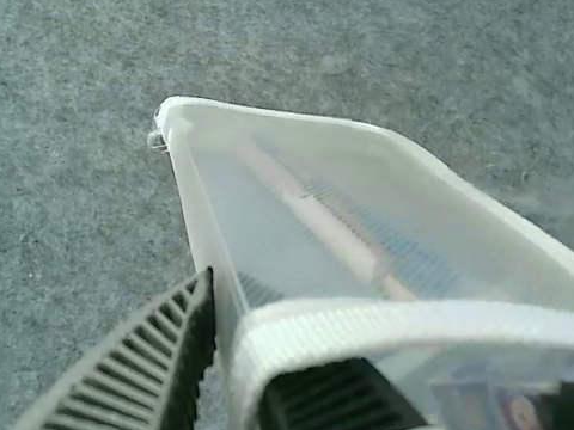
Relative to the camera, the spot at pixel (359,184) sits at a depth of 26cm.
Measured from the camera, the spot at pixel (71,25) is 32cm away.
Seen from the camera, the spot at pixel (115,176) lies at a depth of 29cm.
